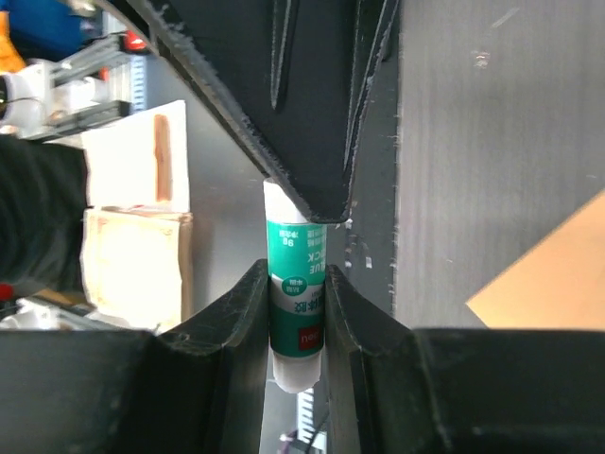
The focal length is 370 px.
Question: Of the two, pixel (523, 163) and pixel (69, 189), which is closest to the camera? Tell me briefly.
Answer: Pixel (523, 163), by the look of it.

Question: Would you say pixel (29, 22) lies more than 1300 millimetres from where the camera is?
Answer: yes

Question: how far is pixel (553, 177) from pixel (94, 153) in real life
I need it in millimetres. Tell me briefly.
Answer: Close to 726 millimetres.

